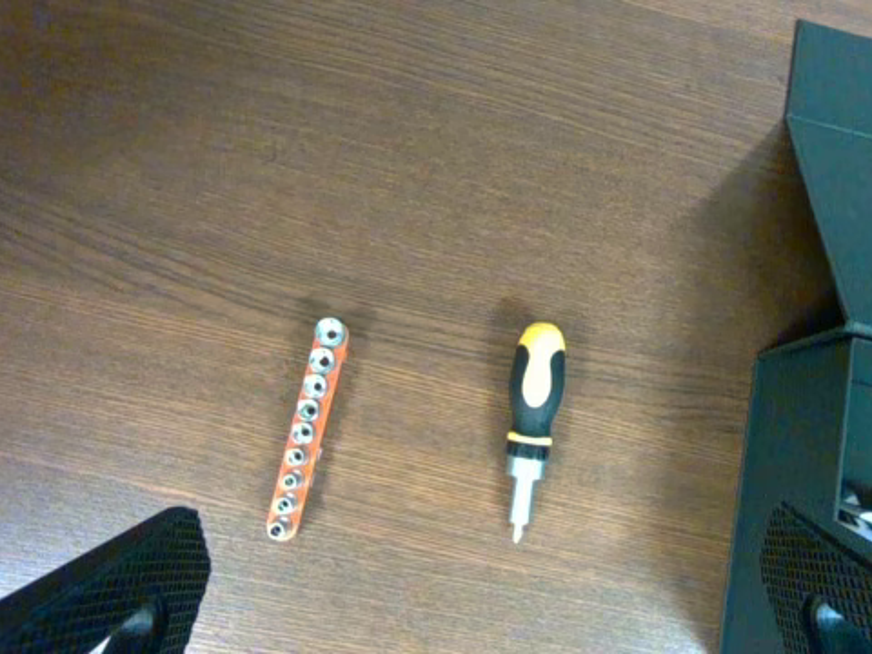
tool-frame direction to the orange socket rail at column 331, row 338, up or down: down
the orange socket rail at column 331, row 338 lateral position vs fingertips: 9 cm to the left
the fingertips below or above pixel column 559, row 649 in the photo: above
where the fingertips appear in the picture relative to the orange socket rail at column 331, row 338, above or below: below
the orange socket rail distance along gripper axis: 22 cm
